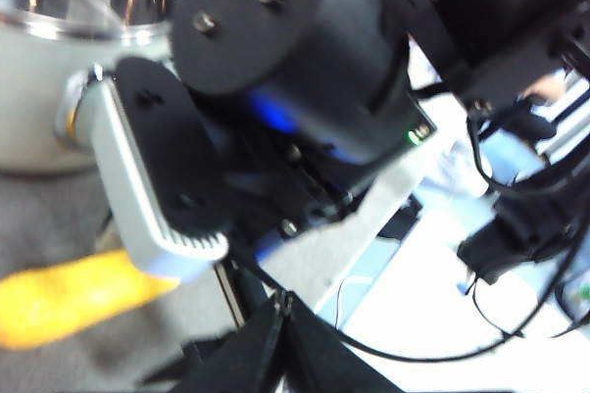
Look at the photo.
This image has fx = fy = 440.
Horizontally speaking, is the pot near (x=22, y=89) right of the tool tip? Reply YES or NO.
NO
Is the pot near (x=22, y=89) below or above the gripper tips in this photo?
Above
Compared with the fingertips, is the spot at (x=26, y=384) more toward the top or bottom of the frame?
Bottom
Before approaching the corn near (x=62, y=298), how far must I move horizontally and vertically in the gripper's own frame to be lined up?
Left 13.2 centimetres / down 6.7 centimetres
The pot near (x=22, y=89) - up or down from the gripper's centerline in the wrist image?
Up
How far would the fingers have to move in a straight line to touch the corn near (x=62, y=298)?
19.4 centimetres
